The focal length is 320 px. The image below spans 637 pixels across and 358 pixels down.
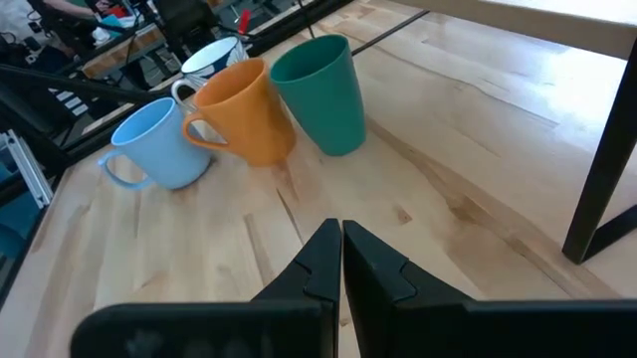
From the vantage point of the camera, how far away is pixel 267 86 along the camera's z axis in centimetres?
33.1

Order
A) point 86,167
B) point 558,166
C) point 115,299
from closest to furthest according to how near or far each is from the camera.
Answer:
point 558,166 → point 115,299 → point 86,167

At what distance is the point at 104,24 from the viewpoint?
1702mm

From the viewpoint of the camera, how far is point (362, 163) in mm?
326

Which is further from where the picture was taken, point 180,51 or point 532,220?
point 180,51

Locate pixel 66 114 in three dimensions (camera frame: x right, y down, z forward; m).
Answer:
(-1.249, -0.319, 1.599)

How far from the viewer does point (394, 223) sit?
0.264m

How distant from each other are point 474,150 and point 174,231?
0.321 m

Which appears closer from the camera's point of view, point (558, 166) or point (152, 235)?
point (558, 166)

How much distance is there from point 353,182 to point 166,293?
0.679 ft

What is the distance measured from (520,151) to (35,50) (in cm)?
222.1

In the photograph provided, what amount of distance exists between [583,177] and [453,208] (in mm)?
91

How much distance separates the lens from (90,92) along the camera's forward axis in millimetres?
586

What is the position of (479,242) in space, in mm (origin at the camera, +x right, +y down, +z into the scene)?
(113, 44, 227)

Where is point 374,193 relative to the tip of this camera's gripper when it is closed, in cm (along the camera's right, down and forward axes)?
(4.1, -0.5, 18.5)

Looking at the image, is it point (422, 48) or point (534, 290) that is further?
point (422, 48)

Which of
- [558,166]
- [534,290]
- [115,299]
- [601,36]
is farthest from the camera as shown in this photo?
[115,299]

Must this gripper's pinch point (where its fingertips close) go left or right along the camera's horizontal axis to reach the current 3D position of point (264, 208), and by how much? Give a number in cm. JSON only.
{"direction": "left", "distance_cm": 6.5}

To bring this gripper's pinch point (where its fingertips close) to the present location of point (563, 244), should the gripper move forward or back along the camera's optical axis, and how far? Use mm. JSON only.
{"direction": "forward", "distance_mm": 84}

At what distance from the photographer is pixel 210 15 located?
0.591m

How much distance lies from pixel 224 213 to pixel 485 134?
10.71 inches

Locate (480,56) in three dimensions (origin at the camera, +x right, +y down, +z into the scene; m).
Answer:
(0.189, -0.142, 0.374)

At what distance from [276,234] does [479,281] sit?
174mm

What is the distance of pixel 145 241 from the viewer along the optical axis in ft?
1.229

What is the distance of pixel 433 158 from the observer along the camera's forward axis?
0.969 ft

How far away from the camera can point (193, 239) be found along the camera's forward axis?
34.5 cm

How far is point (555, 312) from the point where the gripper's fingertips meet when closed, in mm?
75
